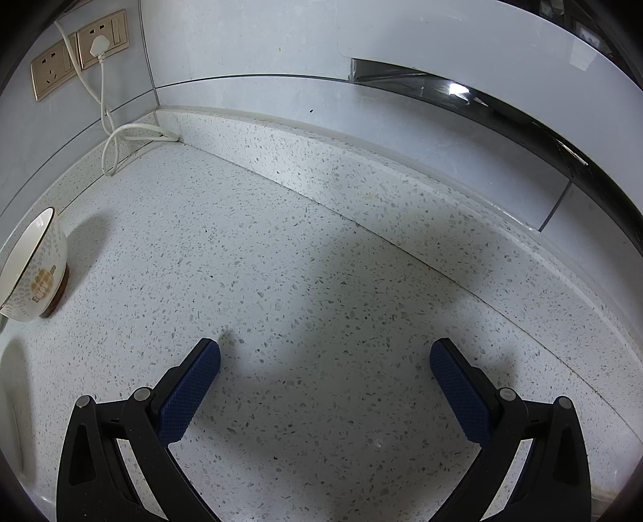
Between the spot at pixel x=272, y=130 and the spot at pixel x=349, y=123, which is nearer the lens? I'd say the spot at pixel x=349, y=123.
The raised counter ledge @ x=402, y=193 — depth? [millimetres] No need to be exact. Close to 115 mm.
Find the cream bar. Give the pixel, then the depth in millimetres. I can't spot any cream bar.
